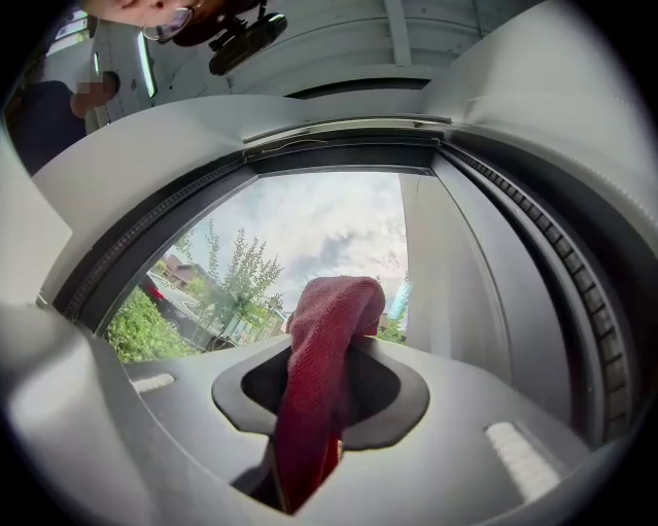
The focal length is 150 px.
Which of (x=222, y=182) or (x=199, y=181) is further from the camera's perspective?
(x=222, y=182)

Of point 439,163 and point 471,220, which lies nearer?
point 471,220

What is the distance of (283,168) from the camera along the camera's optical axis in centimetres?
51.8

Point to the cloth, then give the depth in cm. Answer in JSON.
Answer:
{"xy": [318, 392], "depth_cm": 6.1}

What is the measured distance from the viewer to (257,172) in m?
0.553

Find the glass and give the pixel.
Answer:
(308,232)

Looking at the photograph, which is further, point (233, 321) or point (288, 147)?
point (233, 321)

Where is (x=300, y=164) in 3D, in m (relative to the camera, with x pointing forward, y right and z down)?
(0.486, -0.101, -0.345)

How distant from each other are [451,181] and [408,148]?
0.198 m

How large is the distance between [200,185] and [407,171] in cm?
64.5

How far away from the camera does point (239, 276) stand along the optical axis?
2867 millimetres

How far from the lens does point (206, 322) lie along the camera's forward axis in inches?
100.27

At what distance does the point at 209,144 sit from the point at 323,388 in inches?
27.40

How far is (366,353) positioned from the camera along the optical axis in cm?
6.6

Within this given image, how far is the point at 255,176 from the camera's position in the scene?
56.6 centimetres

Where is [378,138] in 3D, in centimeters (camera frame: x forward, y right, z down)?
(35.0, 13.6, -34.3)

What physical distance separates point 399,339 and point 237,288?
9.733 ft

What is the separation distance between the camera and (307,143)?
40.3cm

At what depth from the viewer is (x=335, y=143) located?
1.247 feet
